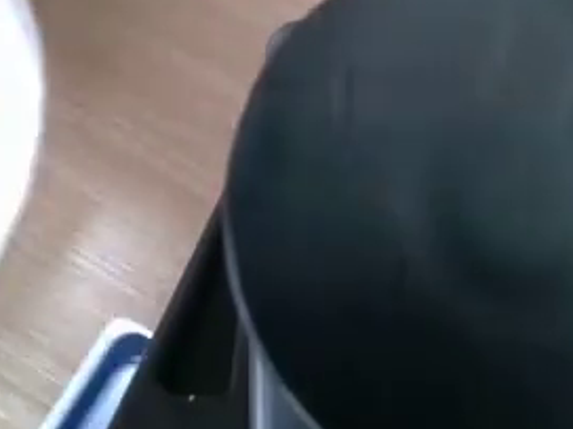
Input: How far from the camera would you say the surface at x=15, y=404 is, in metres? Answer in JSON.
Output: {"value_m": 0.356}
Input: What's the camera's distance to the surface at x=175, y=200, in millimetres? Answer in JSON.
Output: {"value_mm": 416}
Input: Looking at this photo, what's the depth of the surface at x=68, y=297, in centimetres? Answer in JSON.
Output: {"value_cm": 38.3}
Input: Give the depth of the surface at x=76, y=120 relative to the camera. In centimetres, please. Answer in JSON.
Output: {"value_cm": 43.6}
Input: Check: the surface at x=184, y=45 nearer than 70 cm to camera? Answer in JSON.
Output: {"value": true}
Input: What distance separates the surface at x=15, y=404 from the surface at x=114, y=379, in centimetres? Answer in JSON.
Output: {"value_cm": 5.7}
